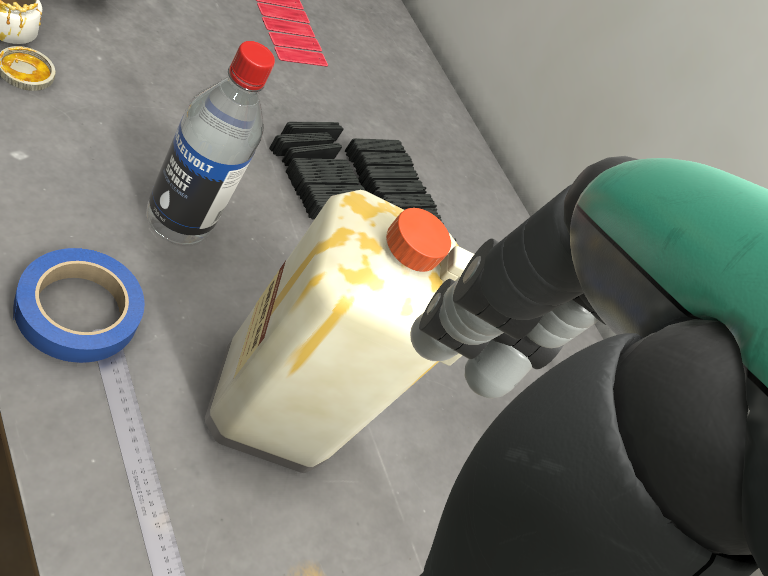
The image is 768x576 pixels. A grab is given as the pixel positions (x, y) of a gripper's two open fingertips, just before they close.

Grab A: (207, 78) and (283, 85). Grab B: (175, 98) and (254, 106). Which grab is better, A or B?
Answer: A

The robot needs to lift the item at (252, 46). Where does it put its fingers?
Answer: [[217, 64], [274, 94]]

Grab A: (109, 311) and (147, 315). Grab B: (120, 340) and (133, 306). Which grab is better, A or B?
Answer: A

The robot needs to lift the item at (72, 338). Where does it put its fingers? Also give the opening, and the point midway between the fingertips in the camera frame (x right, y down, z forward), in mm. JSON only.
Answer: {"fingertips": [[105, 316], [148, 329]], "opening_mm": 42, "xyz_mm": [-250, 34, 719]}

